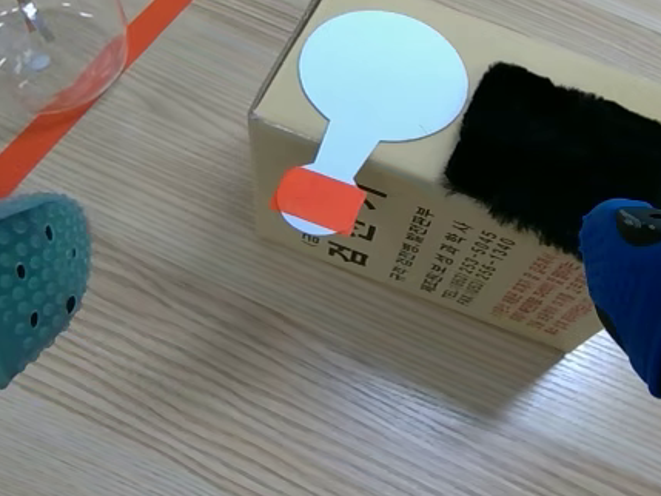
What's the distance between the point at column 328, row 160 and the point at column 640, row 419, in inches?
Estimated: 8 in.
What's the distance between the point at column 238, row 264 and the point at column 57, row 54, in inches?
Estimated: 5 in.
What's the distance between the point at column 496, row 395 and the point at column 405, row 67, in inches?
Estimated: 6 in.
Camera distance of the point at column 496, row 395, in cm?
Somewhere near 29 cm.
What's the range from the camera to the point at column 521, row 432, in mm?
That's 288 mm.
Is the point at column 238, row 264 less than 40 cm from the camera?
Yes.
